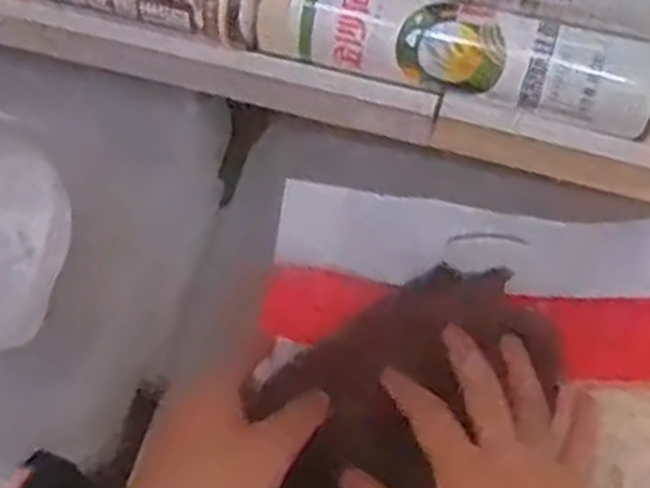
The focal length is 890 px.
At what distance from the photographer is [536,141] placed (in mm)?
547

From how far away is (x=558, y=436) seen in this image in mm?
481

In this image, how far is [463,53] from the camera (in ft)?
1.701

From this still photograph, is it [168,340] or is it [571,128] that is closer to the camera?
[571,128]

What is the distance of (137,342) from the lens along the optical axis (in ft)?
2.000

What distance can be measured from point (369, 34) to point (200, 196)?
0.642 ft

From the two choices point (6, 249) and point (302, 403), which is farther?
point (6, 249)

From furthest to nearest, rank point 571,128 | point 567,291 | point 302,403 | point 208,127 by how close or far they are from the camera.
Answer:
point 208,127
point 567,291
point 571,128
point 302,403

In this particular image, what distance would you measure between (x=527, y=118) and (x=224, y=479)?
27.1 centimetres

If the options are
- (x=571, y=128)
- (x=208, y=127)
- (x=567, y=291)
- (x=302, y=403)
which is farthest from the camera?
(x=208, y=127)

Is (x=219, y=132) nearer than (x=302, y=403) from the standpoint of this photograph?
No

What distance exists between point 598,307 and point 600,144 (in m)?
0.115

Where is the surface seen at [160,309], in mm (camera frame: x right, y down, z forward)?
(-114, 46, 624)

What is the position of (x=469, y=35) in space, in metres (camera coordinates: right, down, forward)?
(0.085, -0.122, 0.518)

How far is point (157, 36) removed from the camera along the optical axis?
577mm

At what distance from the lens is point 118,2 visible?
550 millimetres

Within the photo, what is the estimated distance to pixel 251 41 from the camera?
55.6cm

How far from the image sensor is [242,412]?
463 mm

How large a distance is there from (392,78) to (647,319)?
226 mm

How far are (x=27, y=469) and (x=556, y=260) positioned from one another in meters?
0.362

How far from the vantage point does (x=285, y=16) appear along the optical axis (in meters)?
0.549

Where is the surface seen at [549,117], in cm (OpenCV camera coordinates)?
(13.5, -7.5, 52.9)

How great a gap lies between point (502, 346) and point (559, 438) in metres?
0.061
